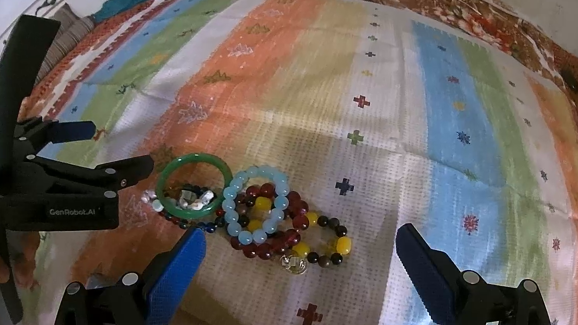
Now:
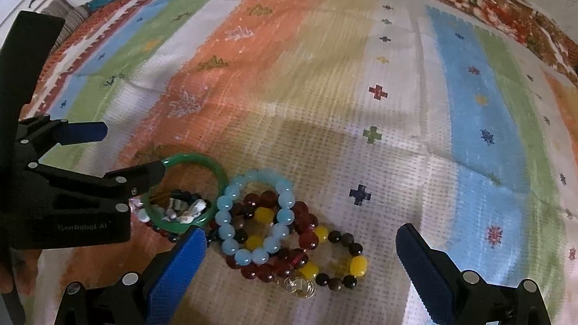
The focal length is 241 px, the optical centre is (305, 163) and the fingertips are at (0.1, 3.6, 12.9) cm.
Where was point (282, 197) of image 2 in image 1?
[278, 187]
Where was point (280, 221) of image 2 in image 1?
[277, 206]
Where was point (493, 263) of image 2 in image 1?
[471, 249]
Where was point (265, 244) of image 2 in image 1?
[263, 225]
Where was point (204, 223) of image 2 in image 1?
[211, 212]
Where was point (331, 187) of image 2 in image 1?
[320, 181]
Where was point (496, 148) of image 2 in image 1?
[472, 147]
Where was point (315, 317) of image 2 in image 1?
[308, 291]
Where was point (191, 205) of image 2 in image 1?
[201, 195]
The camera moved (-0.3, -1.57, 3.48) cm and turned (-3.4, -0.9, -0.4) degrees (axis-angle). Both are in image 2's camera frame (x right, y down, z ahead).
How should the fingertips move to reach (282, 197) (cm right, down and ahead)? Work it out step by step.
Match in image 1: (278, 187)
Lens distortion: small
With the camera's turn undone = (278, 187) rotated by (3.4, 0.9, 0.4) degrees = (282, 172)
Parallax in y = 172 - 197 = -25 px
Pixels from centre = 172 - 163 = 9 px
Depth = (focal length * move down - pixels from centre * move ahead) / parallax = (241 * (-1.57) - 9 * 3.48) / (-25) = (-378.37 - 31.32) / (-25) = -409.69 / (-25) = 16.4 cm
Right of the camera = (x - centre x) * depth / focal length = (282 - 305) * 16.4 / 241 = -1.6 cm
Down from the camera = (y - centre y) * depth / focal length = (197 - 163) * 16.4 / 241 = 2.3 cm
Offset = (right, down, depth) - fingertips = (-1.6, 2.3, 16.4) - (0.1, 3.6, 12.9) = (-1.7, -1.3, 3.5) cm
Would closing now pinch that exact spot? no
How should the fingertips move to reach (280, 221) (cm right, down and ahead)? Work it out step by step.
Match in image 1: (277, 206)
Lens distortion: small
With the camera's turn undone = (277, 206) rotated by (3.4, 0.9, 0.4) degrees = (281, 191)
Parallax in y = 191 - 221 = -30 px
Pixels from centre = 191 - 163 = 28 px
Depth = (focal length * move down - pixels from centre * move ahead) / parallax = (241 * (-1.57) - 28 * 3.48) / (-30) = (-378.37 - 97.44) / (-30) = -475.81 / (-30) = 15.9 cm
Right of the camera = (x - centre x) * depth / focal length = (280 - 305) * 15.9 / 241 = -1.6 cm
Down from the camera = (y - centre y) * depth / focal length = (221 - 163) * 15.9 / 241 = 3.8 cm
Offset = (right, down, depth) - fingertips = (-1.6, 3.8, 15.9) - (0.1, 3.6, 12.9) = (-1.7, 0.2, 3.0) cm
Would closing now pinch that exact spot? no
